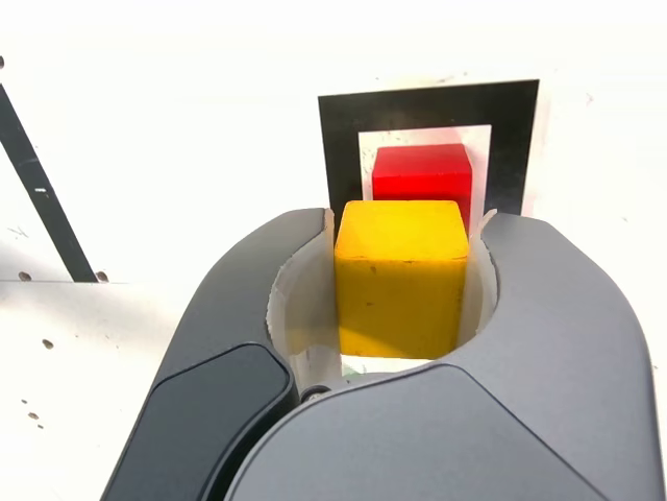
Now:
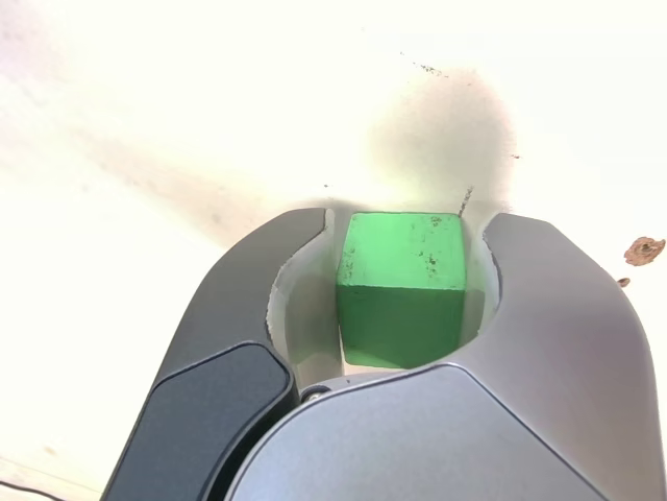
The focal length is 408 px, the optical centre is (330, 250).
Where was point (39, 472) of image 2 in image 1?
out of view
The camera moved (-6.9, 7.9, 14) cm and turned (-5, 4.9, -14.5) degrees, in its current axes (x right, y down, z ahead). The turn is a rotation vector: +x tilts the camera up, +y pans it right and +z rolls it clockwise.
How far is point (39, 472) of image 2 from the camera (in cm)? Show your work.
Match in image 1: out of view, so can't triangulate
Depth by eye: about 39.0 cm
